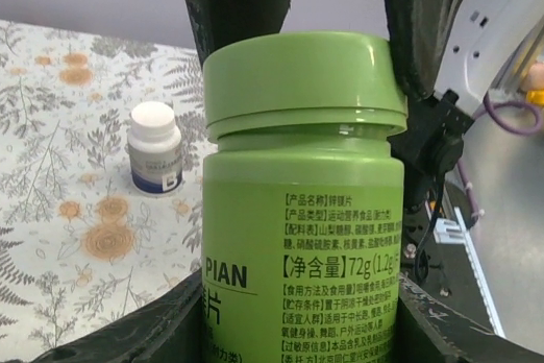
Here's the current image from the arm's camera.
Q: Width across the small white-capped bottle at column 154, row 134, please. Tell me briefly.
A: 48 mm or so.
Q: closer one? the small white-capped bottle at column 154, row 134 / the label at column 301, row 241
Answer in a sentence.
A: The label is closest.
Q: Whats the length of the small white-capped bottle at column 154, row 134
Tell me briefly.
A: Roughly 92 mm.
